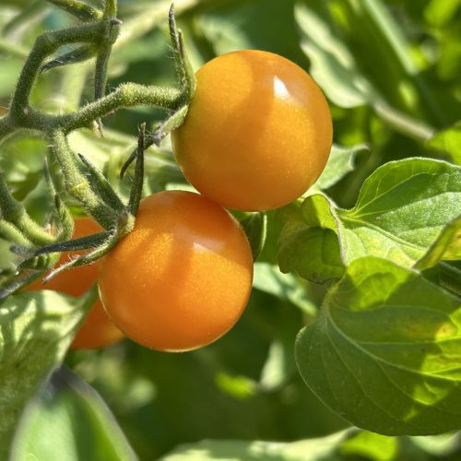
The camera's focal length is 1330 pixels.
[INFO] the tomato cluster seen at (193, 230) estimated length (cm): 4.9
[INFO] object width the partially hidden tomato seen at (253, 131) (cm): 2.4
[INFO] required jaw opening for the green leaf seen at (310, 253) (cm): 1.2
[INFO] the fuzzy stem seen at (121, 101) grip opening (cm): 0.3
